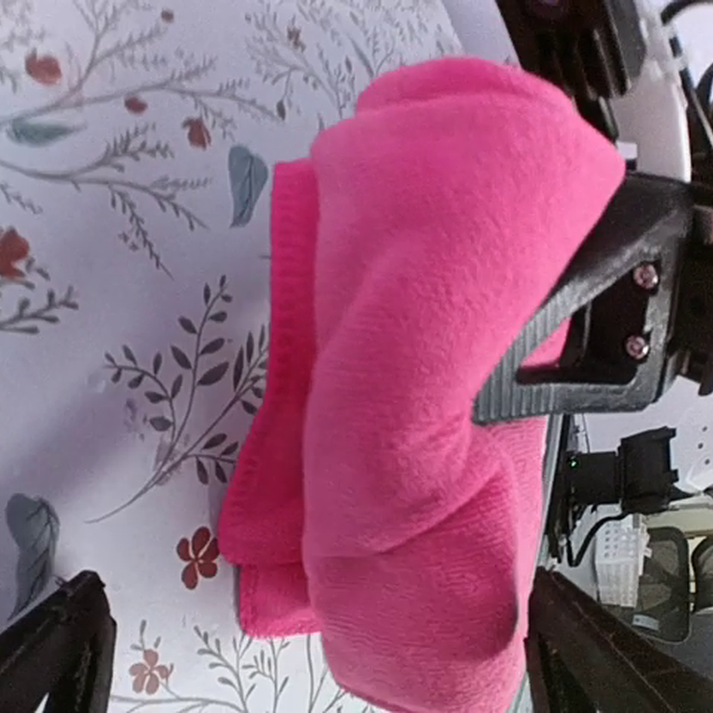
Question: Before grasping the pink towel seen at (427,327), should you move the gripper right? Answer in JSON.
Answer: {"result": true}

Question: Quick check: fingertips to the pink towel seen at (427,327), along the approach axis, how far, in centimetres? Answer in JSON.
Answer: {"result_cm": 1.2}

